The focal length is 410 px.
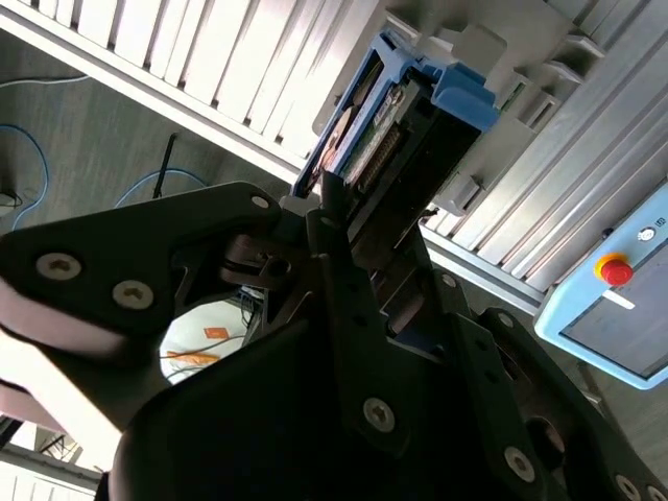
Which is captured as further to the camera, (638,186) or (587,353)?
(587,353)

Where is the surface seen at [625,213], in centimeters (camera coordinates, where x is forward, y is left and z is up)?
(47.5, -34.1, 4.0)

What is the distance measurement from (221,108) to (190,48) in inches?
2.57

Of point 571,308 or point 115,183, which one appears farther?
point 115,183

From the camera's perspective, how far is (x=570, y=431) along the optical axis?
9.3 cm

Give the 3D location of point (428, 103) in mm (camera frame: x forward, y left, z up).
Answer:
(119, -28, 42)

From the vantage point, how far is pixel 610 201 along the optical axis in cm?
47.0

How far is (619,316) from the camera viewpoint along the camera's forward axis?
50.7 cm

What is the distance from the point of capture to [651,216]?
43.8 cm

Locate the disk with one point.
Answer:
(388,116)

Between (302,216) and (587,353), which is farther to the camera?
(587,353)

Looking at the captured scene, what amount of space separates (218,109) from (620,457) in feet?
1.508

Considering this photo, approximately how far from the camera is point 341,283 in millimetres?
92

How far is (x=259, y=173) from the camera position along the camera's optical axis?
1.356m

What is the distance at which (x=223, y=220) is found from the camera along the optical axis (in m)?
0.097

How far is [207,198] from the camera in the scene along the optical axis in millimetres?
101

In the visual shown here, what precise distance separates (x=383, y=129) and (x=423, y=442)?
9.6 cm

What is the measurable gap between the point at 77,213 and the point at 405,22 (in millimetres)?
1514
